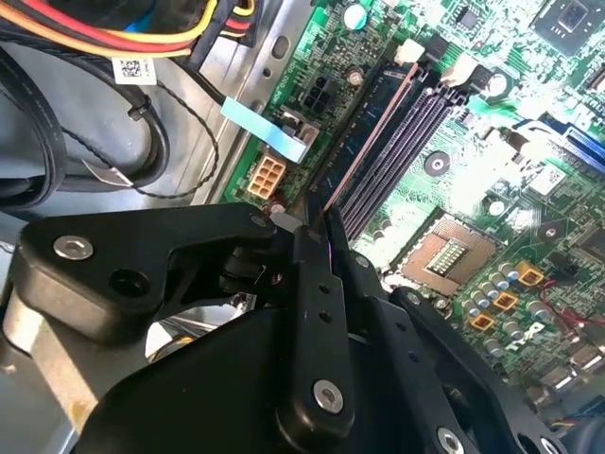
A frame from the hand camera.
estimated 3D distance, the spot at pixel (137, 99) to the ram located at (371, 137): 10 cm.
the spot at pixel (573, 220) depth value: 19 cm.
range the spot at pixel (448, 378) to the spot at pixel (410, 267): 11 cm.
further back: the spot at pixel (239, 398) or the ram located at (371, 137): The ram located at (371, 137).
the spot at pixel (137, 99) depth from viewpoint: 15 cm.
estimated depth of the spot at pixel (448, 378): 9 cm.
